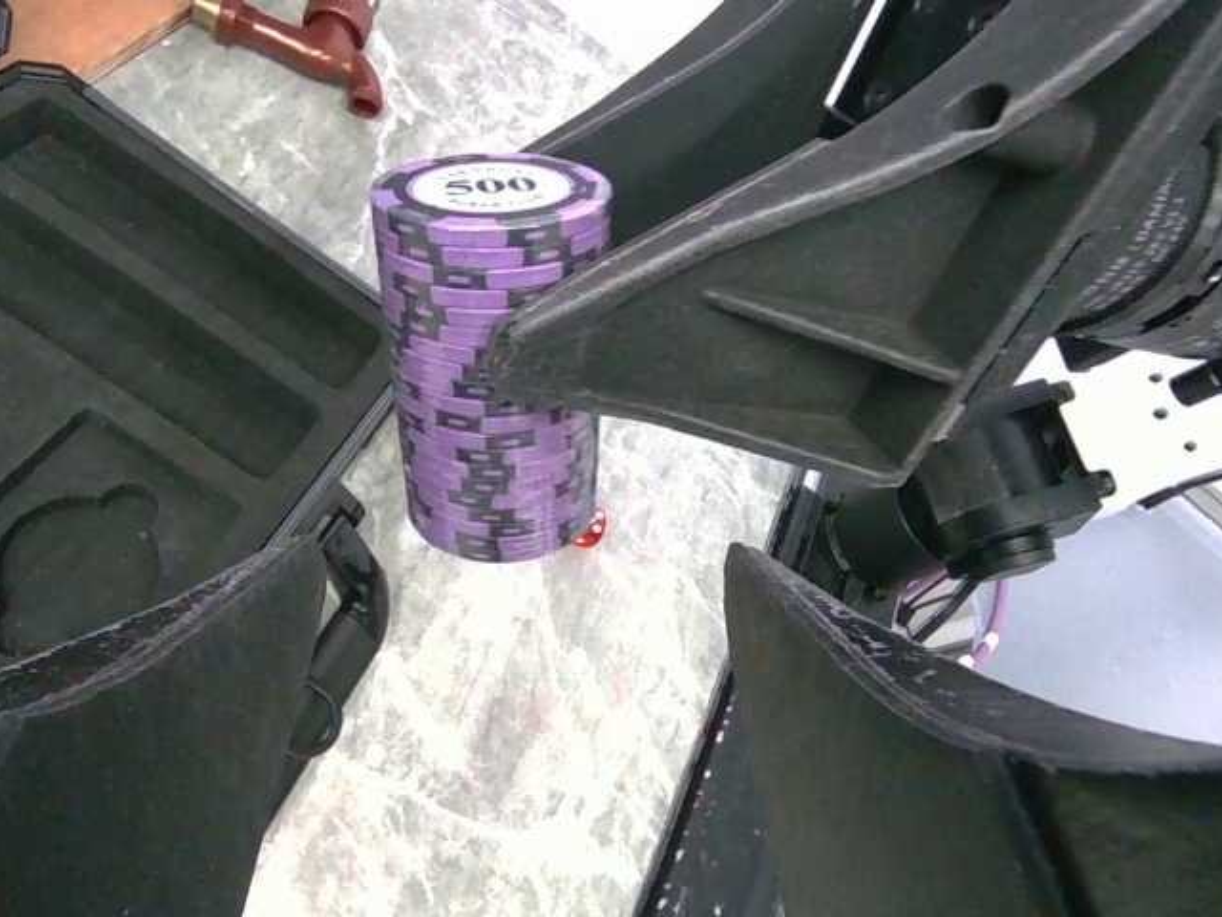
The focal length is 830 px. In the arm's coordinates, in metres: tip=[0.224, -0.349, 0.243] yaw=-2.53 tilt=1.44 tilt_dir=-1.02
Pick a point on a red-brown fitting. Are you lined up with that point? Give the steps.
Red-brown fitting: pixel (316, 46)
Going straight down, the gripper lands at: (497, 581)
Gap right in the image ≈ -0.063 m
Gap up in the image ≈ 0.374 m
Image right, in the arm's axes = (cos(yaw), sin(yaw)) = (cos(-2.53), sin(-2.53)) = (-0.819, -0.574)
Image up, in the arm's axes = (-sin(yaw), cos(yaw)) = (0.574, -0.819)
Move = gap right · image right + gap up · image up = -0.063 · (-0.819, -0.574) + 0.374 · (0.574, -0.819) = (0.266, -0.270) m
Goal = tip + move = (0.224, -0.349) + (0.266, -0.270) = (0.490, -0.619) m
Distance to move = √(0.266² + (-0.270)²) = 0.379 m
Lined up (within 0.02 m)? 0.379 ≥ 0.02, so no
